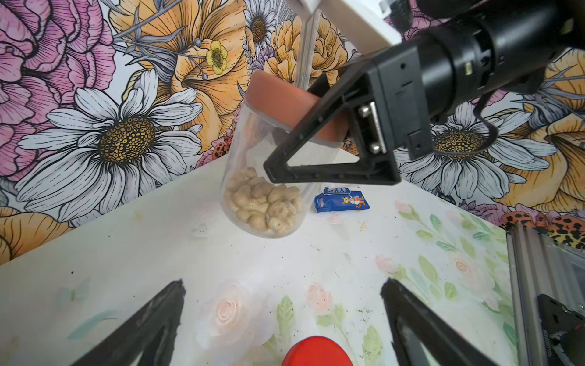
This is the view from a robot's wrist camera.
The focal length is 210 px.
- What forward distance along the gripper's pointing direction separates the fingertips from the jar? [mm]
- 75 millimeters
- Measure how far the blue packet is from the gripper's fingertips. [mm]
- 413 millimeters
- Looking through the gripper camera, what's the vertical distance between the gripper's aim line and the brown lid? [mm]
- 71 millimeters up
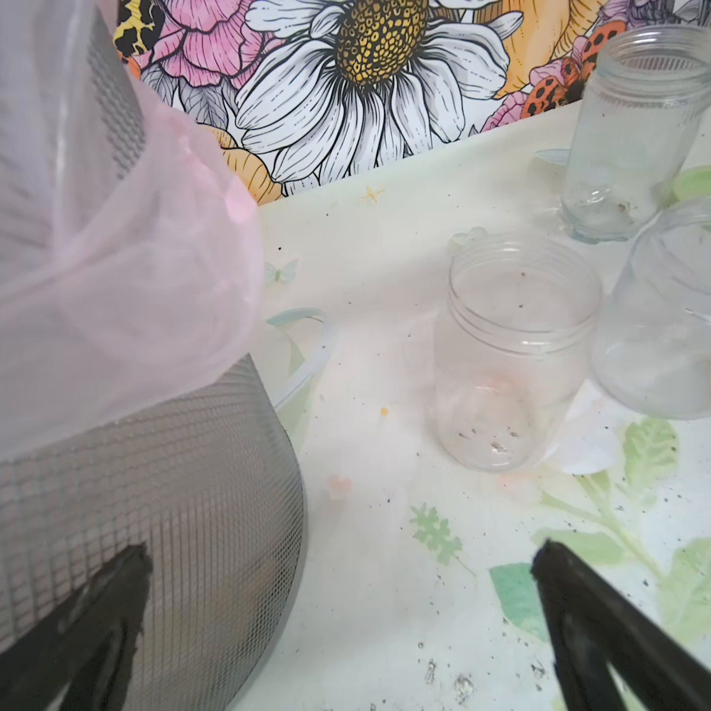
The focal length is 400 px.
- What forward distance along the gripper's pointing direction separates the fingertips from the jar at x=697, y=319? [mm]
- 119 millimeters
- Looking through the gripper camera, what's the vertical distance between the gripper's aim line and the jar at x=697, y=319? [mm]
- 9 millimeters up
